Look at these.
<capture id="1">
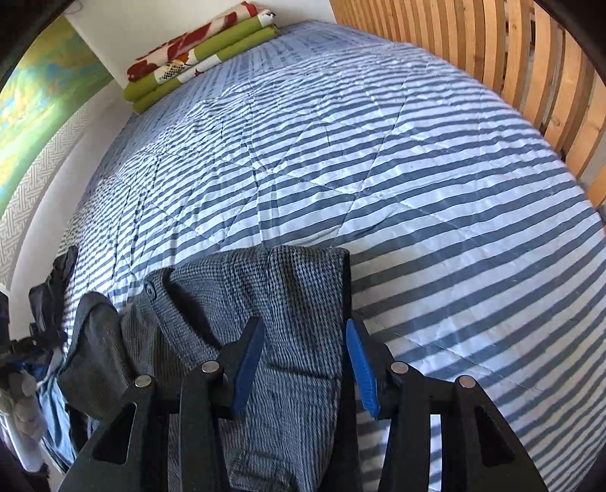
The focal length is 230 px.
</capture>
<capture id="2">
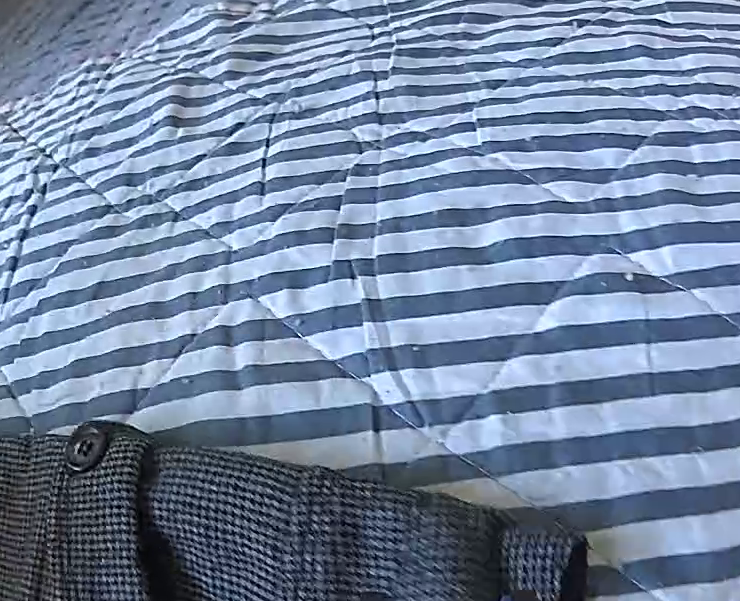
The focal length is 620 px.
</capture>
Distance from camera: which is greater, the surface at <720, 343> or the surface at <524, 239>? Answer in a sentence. The surface at <524, 239> is farther.
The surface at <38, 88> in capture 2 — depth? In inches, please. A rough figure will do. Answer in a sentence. The camera is 19 in from the surface at <38, 88> in capture 2.
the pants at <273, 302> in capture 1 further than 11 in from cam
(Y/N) N
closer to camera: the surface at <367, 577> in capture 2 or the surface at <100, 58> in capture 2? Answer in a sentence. The surface at <367, 577> in capture 2 sits closer.
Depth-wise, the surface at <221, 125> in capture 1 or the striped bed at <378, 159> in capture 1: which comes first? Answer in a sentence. It looks like the striped bed at <378, 159> in capture 1 is nearer.
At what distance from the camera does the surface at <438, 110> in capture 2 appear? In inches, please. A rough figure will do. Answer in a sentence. It's about 12 in away.
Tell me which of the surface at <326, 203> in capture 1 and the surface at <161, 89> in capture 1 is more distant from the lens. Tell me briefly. The surface at <161, 89> in capture 1, by depth.
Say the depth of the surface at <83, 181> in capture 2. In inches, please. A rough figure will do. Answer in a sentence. It's about 13 in away.
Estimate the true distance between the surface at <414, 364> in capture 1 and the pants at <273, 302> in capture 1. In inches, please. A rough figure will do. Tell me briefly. About 4 in apart.
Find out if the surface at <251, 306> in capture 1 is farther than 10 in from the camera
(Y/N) N
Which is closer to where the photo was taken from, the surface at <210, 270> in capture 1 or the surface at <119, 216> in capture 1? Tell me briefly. Going with the surface at <210, 270> in capture 1.
